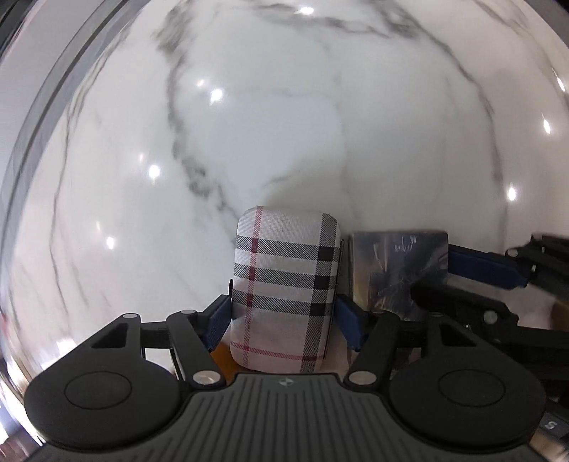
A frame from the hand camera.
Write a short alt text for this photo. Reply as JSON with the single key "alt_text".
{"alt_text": "A black gripper at a small plaid rectangular object above a glossy white marble-patterned surface."}

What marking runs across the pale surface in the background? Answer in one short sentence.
Grey marble-like veins run across the white surface.

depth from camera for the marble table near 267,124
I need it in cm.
15.7

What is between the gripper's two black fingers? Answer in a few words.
A small plaid rectangular object

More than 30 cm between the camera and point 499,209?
No.

